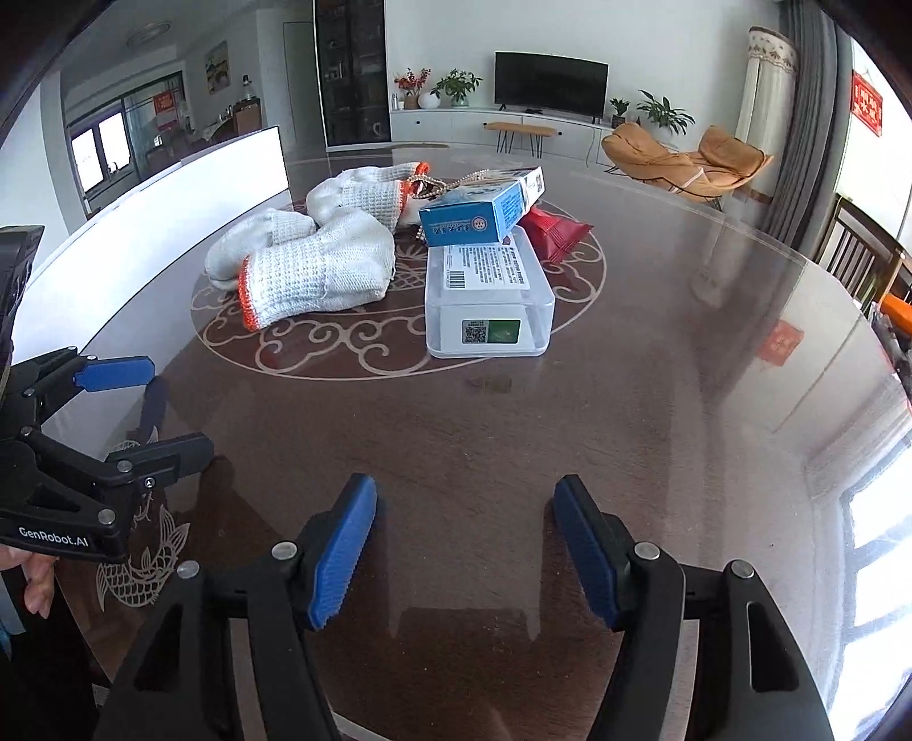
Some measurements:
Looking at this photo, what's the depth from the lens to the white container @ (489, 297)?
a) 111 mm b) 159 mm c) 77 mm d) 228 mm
b
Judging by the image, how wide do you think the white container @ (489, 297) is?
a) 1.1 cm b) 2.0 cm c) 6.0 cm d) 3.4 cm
c
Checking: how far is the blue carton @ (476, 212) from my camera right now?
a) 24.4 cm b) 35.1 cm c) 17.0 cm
c
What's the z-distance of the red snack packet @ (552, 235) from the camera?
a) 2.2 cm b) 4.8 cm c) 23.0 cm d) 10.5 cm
c
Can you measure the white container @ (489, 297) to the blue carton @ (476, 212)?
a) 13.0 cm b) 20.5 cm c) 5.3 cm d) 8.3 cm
c
